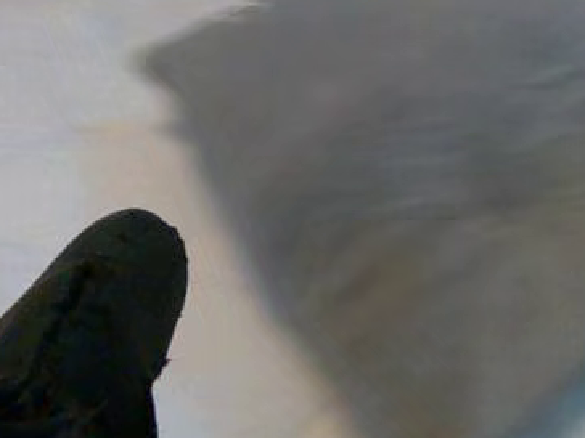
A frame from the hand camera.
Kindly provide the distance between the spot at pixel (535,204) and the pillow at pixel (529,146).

0.7in

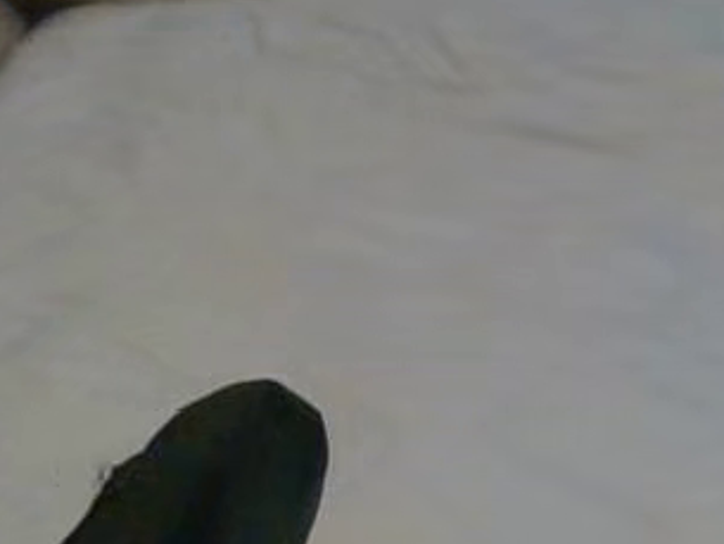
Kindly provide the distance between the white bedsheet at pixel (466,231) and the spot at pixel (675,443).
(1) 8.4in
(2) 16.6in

(1) 8.4in

